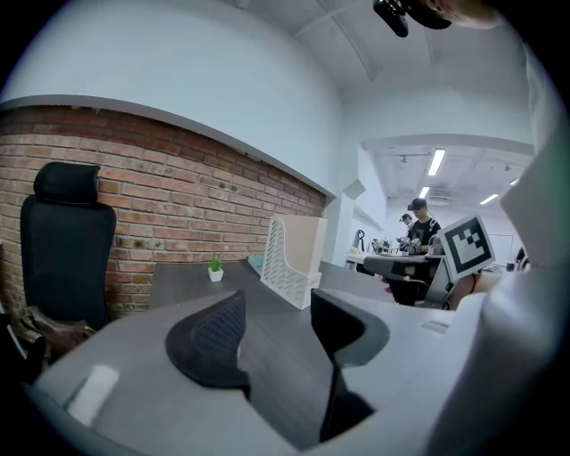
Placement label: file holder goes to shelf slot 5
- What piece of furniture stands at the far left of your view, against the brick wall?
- A black office chair
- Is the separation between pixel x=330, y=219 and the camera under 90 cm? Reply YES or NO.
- NO
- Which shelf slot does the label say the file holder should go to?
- The file holder should go to shelf slot 5.
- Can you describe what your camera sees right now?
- I see a dark tabletop with a white file holder and a small green plant in a white pot, with my black gripper fingers in front. A brick wall and a black office chair are on the left. On the right, the view opens into a bright room where people in dark caps are standing.
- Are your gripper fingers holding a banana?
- No, they're empty.
